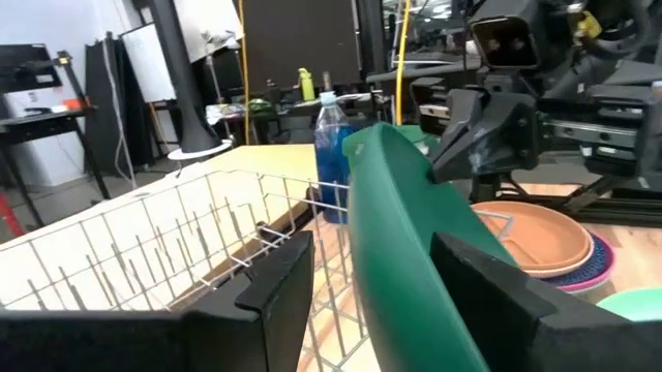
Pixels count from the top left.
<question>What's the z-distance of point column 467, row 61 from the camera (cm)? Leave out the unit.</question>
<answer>100.6</answer>
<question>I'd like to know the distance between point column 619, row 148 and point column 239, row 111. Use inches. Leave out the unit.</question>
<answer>109.9</answer>
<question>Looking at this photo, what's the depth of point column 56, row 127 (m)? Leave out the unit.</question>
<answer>2.531</answer>
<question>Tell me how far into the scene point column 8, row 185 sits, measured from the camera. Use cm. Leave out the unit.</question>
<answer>319.7</answer>
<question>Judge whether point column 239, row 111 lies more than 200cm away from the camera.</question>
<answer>Yep</answer>
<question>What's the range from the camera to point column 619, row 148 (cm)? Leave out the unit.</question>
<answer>21.1</answer>
